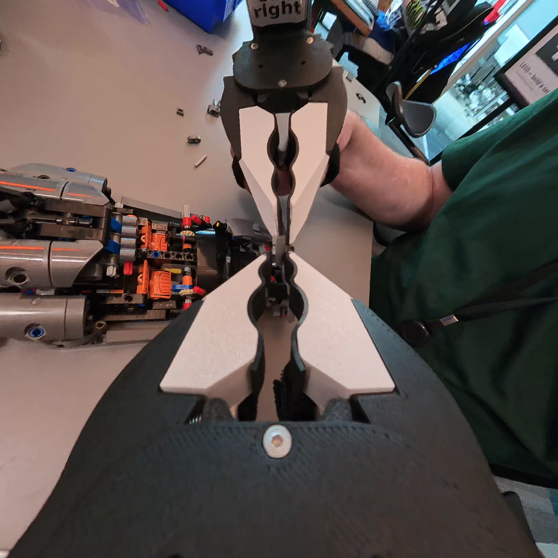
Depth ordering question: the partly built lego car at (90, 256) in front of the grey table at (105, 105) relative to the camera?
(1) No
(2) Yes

2

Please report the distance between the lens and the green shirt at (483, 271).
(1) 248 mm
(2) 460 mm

1

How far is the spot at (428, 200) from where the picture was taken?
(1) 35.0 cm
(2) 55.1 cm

1

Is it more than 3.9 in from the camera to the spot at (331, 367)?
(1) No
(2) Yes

1

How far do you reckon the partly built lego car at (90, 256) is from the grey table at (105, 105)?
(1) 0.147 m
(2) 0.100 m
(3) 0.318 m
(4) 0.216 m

4

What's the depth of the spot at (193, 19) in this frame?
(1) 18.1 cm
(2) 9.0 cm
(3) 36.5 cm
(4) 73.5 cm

3

